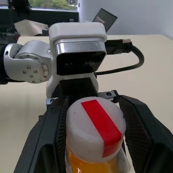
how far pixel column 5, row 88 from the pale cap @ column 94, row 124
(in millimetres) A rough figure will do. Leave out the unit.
345
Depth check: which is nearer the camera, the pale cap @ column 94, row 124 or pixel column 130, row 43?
pale cap @ column 94, row 124
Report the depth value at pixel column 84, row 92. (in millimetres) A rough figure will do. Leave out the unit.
147
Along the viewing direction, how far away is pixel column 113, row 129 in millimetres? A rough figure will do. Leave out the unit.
81
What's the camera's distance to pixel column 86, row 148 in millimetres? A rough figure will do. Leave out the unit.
78
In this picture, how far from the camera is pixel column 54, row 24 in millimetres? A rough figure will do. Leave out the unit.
108
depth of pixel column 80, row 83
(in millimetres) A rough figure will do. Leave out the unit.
151
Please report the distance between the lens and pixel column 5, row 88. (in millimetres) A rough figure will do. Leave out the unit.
353
